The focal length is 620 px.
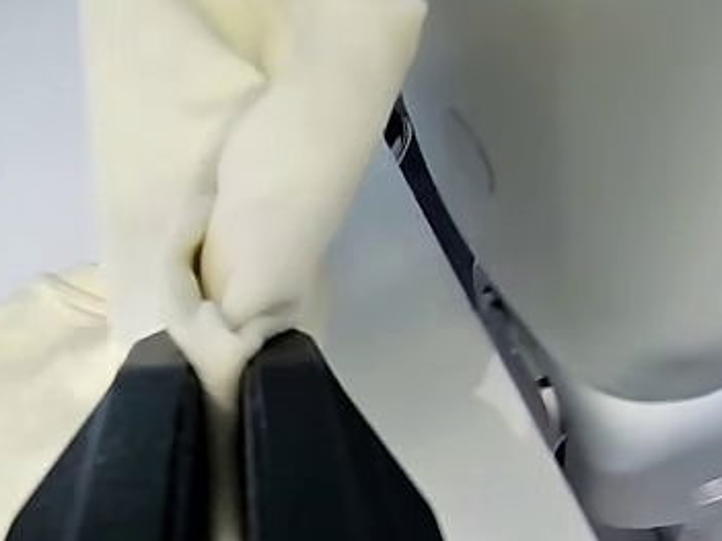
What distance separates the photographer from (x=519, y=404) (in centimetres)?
20.8

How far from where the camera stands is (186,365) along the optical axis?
7.0 centimetres

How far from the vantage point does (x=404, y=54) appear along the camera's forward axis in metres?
0.090

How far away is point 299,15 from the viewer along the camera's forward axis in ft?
0.305

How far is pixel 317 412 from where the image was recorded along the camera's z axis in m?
0.066

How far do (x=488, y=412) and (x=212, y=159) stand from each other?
14.7 cm

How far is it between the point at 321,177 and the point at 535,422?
14.5 cm

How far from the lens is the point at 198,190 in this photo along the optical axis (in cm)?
9.5

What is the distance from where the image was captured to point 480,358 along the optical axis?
0.224 meters

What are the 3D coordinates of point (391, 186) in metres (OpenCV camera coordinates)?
(0.013, -0.039, 0.299)

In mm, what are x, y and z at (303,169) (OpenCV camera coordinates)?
(-8, -14, 87)

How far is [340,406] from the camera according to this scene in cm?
6.7

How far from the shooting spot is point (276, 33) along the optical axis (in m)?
0.094

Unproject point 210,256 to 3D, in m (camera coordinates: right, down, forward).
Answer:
(-0.022, -0.002, 0.088)
